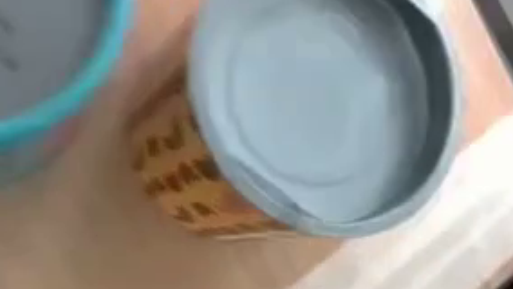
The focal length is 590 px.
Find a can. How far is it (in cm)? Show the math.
Location: (297, 132)
Opposite edges: (192, 35), (438, 183)
Apparent size = √((438 - 192)² + (183 - 35)²) = 287 px
Real size ≈ 6.0 cm
Depth = focal length × real size / apparent size = 590 × 6.0 / 287 = 12.3 cm
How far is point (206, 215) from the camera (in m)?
0.145
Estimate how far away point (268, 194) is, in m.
0.116
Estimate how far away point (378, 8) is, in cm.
12.9
